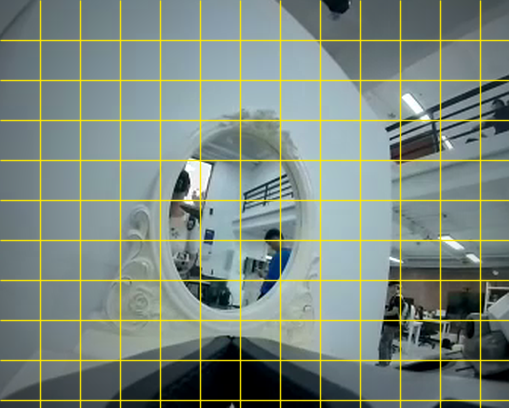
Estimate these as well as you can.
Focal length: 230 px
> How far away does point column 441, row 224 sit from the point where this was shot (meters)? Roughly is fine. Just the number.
3.93
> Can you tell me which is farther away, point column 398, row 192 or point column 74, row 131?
point column 398, row 192
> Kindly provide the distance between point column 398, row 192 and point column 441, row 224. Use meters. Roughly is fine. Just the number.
1.89
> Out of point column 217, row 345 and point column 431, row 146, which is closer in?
point column 217, row 345
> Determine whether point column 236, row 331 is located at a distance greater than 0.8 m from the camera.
No.
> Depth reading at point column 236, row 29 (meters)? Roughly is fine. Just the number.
0.86
